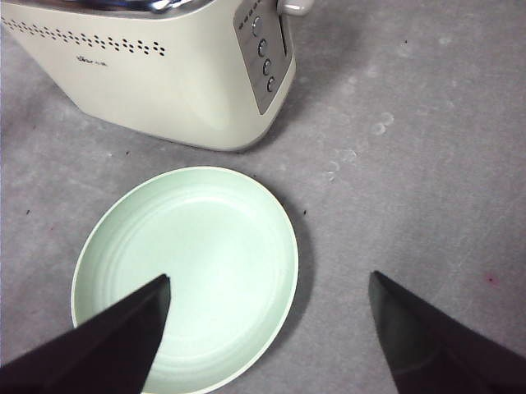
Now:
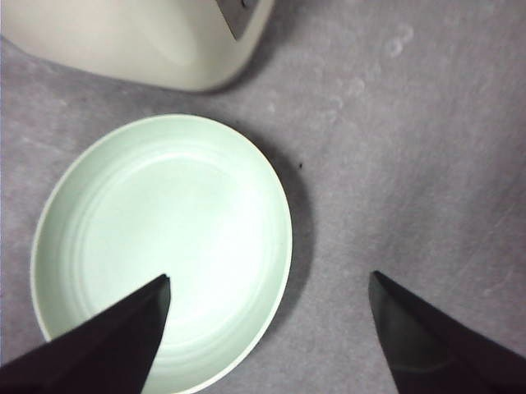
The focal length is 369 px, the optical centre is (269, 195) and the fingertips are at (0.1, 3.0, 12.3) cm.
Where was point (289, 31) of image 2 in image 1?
[298, 111]
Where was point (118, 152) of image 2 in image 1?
[156, 194]
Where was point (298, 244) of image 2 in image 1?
[301, 274]
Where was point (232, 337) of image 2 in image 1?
[241, 350]
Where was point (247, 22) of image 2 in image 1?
[270, 102]
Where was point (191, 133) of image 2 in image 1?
[219, 182]
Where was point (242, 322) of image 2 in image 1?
[251, 338]
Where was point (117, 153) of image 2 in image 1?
[155, 194]
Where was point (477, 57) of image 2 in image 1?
[442, 139]
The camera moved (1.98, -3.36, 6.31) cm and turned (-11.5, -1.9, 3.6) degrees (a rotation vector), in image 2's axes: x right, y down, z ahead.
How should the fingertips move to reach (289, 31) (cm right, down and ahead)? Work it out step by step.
Match in image 1: (298, 111)
Lens distortion: small
With the camera's turn undone = (298, 111) rotated by (11.5, 1.9, -3.6) degrees = (305, 26)
Disparity in x = 305 - 289 = 16 px
Pixels from centre = 305 - 269 = 36 px
Depth = (focal length × move right - pixels from centre × move ahead) / disparity = (369 × 1.98 - 36 × 6.31) / 16 = (730.62 - 227.16) / 16 = 503.46 / 16 = 31.5 cm
Right of the camera = (x - centre x) × depth / focal length = (289 - 269) × 31.5 / 369 = 1.7 cm
Down from the camera = (y - centre y) × depth / focal length = (31 - 195) × 31.5 / 369 = -14.0 cm
From the fingertips = (right, down, depth) - fingertips = (1.7, -14.0, 31.5) - (0.1, 3.0, 12.3) = (1.6, -17.0, 19.2) cm
Would closing now pinch that exact spot? no
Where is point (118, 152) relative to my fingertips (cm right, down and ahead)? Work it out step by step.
Match in image 1: (156, 194)
Lens distortion: small
With the camera's turn undone = (156, 194) rotated by (11.5, 1.9, -3.6) degrees = (165, 126)
Disparity in x = 165 - 118 = 47 px
Pixels from centre = 165 - 269 = -104 px
Depth = (focal length × move right - pixels from centre × move ahead) / disparity = (369 × 1.98 - (-104) × 6.31) / 47 = (730.62 - (-656.24)) / 47 = 1386.86 / 47 = 29.5 cm
Right of the camera = (x - centre x) × depth / focal length = (118 - 269) × 29.5 / 369 = -12.1 cm
Down from the camera = (y - centre y) × depth / focal length = (152 - 195) × 29.5 / 369 = -3.4 cm
From the fingertips = (right, down, depth) - fingertips = (-12.1, -3.4, 29.5) - (0.1, 3.0, 12.3) = (-12.2, -6.4, 17.2) cm
Would closing now pinch that exact spot? no
